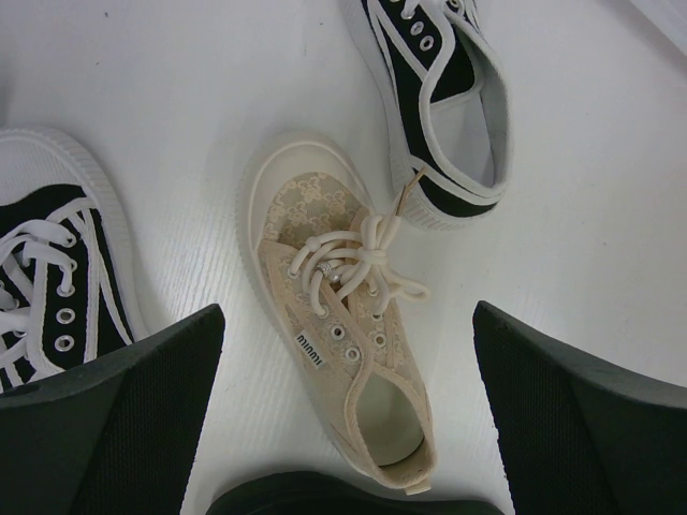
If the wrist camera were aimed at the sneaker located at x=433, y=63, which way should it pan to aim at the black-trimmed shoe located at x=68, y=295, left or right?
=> Left.
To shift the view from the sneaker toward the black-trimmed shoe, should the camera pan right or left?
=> Left.
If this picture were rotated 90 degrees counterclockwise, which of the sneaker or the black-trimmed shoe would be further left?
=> The sneaker.
